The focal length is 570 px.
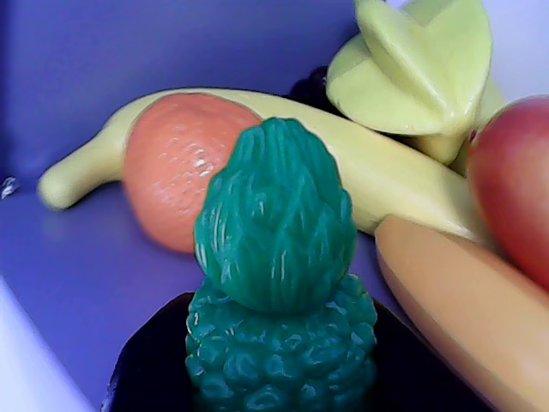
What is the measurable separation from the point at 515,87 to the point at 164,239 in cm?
16.3

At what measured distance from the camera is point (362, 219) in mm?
193

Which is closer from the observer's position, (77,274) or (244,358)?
(244,358)

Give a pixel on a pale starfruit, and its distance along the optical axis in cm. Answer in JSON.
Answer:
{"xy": [420, 73], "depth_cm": 18.9}

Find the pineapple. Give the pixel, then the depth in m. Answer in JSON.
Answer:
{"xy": [279, 292], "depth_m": 0.089}

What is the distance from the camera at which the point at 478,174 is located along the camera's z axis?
0.502 feet

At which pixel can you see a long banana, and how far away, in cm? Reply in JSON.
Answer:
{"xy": [387, 171], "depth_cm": 18.9}

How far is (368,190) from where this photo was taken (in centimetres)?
18.9

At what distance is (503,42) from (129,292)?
18.6 centimetres

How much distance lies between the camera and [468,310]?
13.7 cm

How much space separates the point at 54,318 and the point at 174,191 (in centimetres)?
4.8

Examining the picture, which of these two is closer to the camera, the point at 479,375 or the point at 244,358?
the point at 244,358

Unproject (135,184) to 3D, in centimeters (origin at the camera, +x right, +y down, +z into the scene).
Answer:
(-4.7, -0.6, 16.5)

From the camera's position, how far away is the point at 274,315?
0.299 feet

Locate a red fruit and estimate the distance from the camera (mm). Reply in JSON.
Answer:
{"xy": [515, 190], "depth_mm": 138}

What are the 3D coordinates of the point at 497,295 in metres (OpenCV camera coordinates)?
(0.050, 0.023, 0.135)

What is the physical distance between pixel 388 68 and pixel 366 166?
0.127 feet

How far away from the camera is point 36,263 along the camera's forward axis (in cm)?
16.8

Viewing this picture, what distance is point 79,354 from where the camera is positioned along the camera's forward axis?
14.1 cm

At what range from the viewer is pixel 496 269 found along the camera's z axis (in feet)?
0.47

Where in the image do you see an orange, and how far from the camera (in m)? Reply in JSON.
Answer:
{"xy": [184, 167], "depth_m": 0.159}
